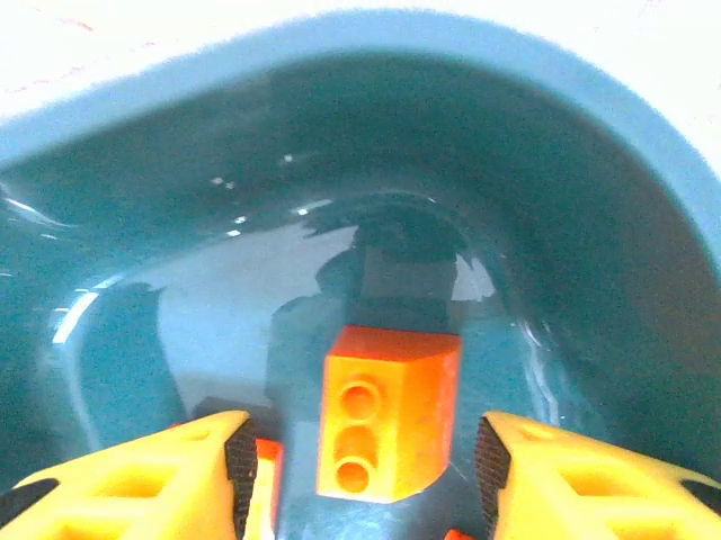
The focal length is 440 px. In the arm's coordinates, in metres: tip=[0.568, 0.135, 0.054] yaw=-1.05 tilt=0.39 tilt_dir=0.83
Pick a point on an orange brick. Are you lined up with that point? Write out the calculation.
Orange brick: at (389, 411)
Where the gripper would land: (366, 431)
Gap right in the picture ≈ 0.005 m
Gap up in the picture ≈ 0.005 m
Picture right, in the arm's axes = (cos(yaw), sin(yaw)) = (cos(-1.05), sin(-1.05)) = (0.498, -0.867)
Picture up, in the arm's axes = (-sin(yaw), cos(yaw)) = (0.867, 0.498)
Move = gap right · picture right + gap up · picture up = 0.005 · (0.498, -0.867) + 0.005 · (0.867, 0.498) = (0.007, -0.002) m
Target = tip + move = (0.568, 0.135) + (0.007, -0.002) = (0.575, 0.133) m
Distance to move = √(0.007² + (-0.002)²) = 0.007 m
Lined up (within 0.02 m)? 0.007 < 0.02, so yes
